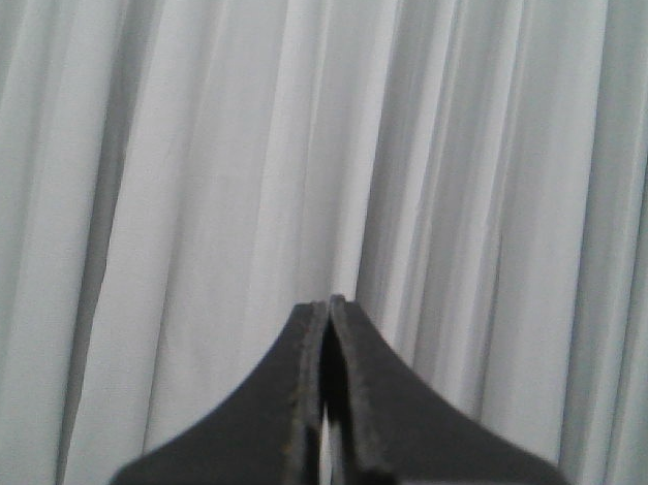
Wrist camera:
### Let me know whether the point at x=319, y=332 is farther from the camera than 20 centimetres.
No

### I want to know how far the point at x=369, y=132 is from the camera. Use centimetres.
69.7 centimetres

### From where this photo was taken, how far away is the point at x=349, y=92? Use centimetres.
72.8 centimetres

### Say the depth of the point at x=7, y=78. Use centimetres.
64.4 centimetres

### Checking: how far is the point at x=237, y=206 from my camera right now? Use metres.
0.691 metres

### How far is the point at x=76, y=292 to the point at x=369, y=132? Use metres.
0.433 metres

